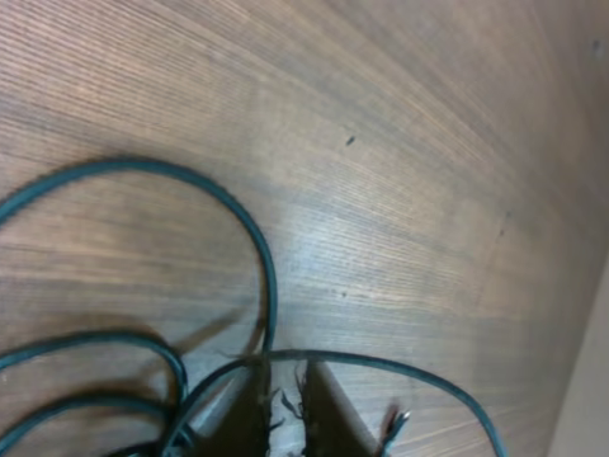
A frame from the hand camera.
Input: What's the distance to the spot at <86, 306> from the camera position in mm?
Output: 158
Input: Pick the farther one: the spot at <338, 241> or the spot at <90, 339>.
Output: spot at <338, 241>
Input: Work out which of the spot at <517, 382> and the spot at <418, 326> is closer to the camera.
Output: spot at <418, 326>
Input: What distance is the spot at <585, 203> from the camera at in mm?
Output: 565
